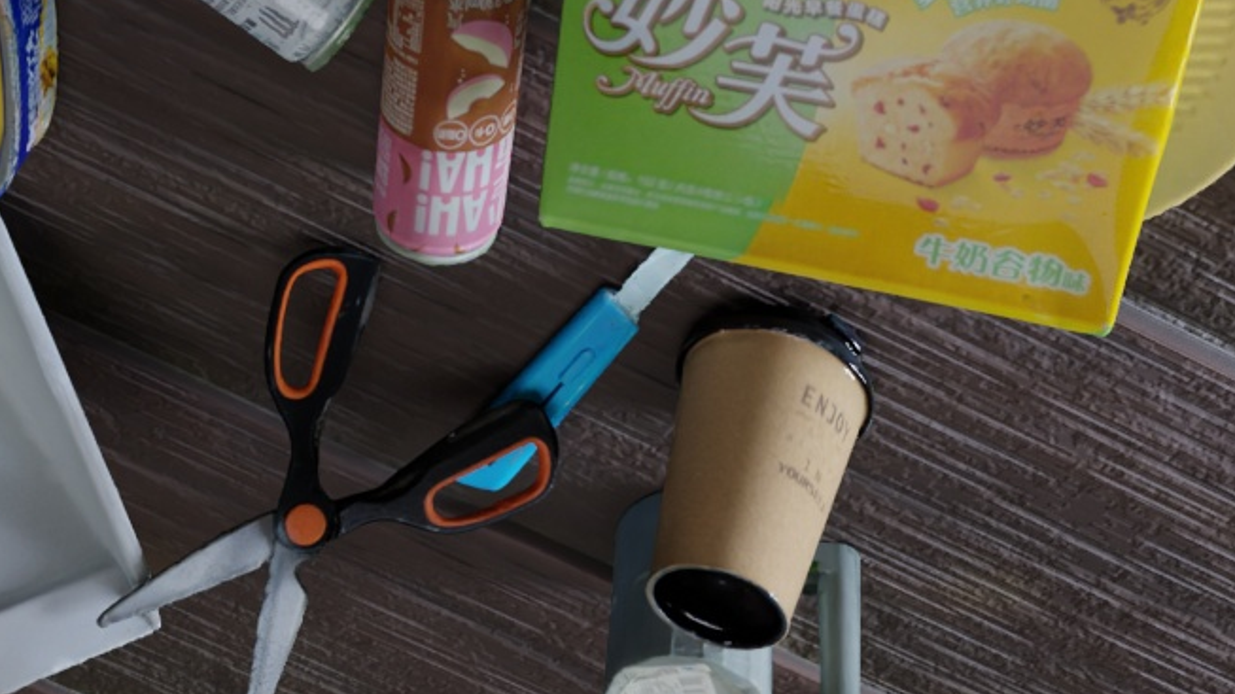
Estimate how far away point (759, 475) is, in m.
0.724
